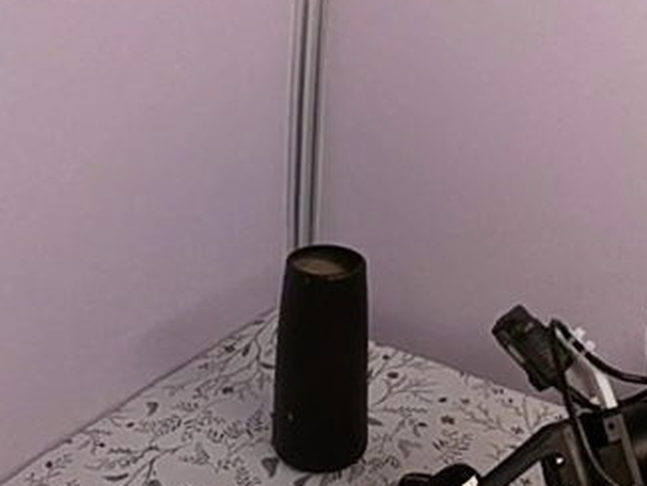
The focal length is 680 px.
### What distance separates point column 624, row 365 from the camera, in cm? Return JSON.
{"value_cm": 74.9}

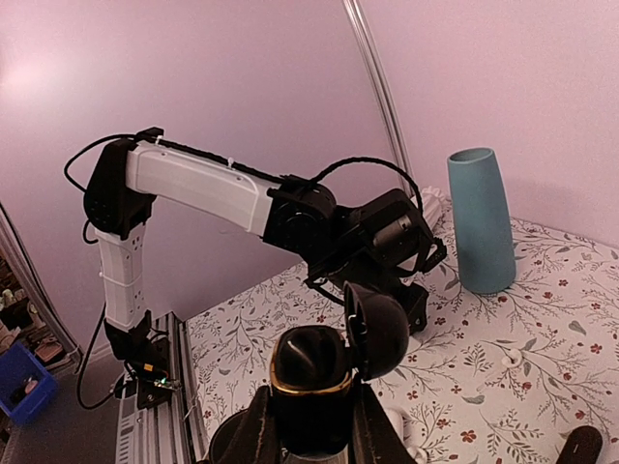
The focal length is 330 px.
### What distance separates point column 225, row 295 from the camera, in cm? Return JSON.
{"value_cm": 81.1}

